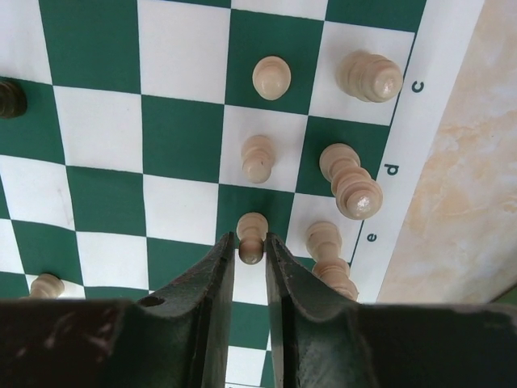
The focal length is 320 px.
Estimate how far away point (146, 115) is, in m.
0.141
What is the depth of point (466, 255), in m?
0.167
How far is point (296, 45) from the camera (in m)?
0.127
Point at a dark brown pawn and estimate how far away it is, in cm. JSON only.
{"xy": [13, 101], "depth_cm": 13.5}
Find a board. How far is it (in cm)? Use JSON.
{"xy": [123, 185], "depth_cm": 15.6}
